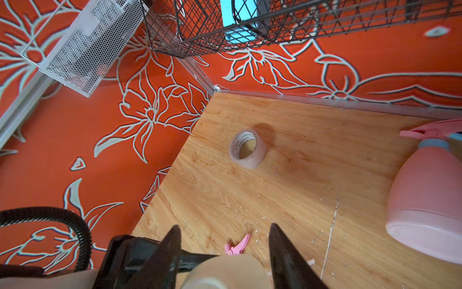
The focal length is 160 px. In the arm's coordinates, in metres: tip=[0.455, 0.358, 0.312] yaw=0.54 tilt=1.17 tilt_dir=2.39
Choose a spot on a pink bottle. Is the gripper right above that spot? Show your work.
Pink bottle: pixel (411, 209)
Going straight down, the gripper lands at: (315, 255)
Error right in the picture ≈ 0.133 m
Error up in the picture ≈ 0.038 m
Picture right, in the arm's axes = (cos(yaw), sin(yaw)) = (cos(0.54), sin(0.54)) = (0.858, 0.514)
Picture up, in the arm's axes = (-sin(yaw), cos(yaw)) = (-0.514, 0.858)
Move = error right × picture right + error up × picture up = 0.133 × (0.858, 0.514) + 0.038 × (-0.514, 0.858) = (0.095, 0.101) m
Target = tip + move = (0.455, 0.358) + (0.095, 0.101) = (0.550, 0.459) m
Length of the move = √(0.095² + 0.101²) = 0.139 m
Lined up (within 0.02 m)? 0.139 ≥ 0.02, so no
